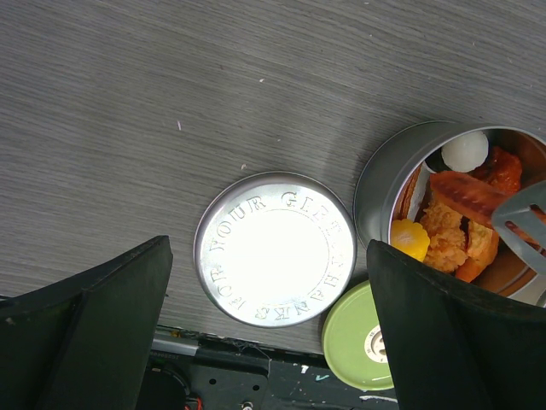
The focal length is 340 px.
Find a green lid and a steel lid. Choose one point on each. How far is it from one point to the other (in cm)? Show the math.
Green lid: pixel (353, 346), depth ≈ 30.1 cm
Steel lid: pixel (275, 243), depth ≈ 26.3 cm
Difference in the image plane ≈ 12.0 cm
Depth difference = 30.1 - 26.3 = 3.8 cm
Straight-line distance = √(difference in the image plane² + depth difference²) = √(12.0² + 3.8²) = 12.6 cm
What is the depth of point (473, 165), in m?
0.23
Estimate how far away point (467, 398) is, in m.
0.08
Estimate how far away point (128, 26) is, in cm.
22.5
